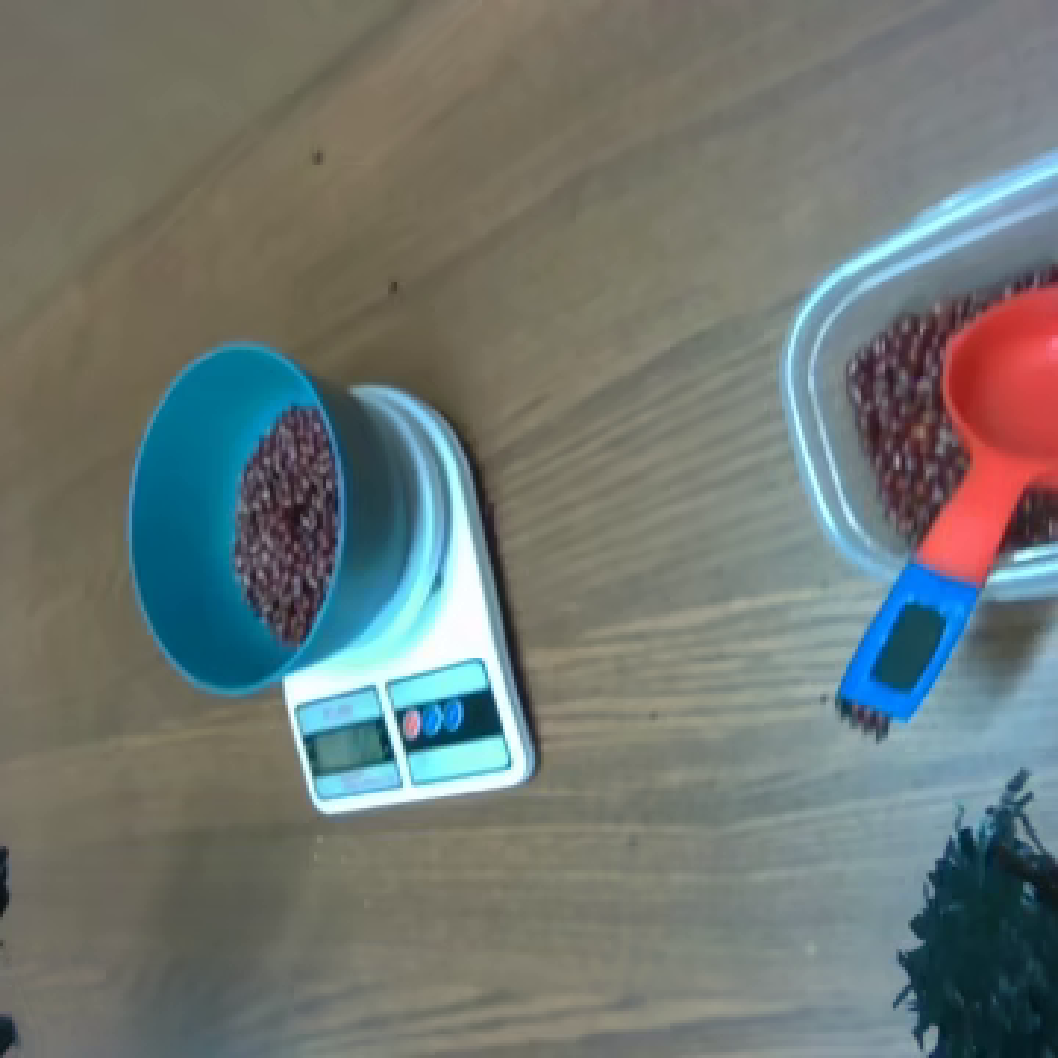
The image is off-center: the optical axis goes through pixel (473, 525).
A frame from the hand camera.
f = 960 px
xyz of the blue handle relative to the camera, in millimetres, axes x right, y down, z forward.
129, 31, 277
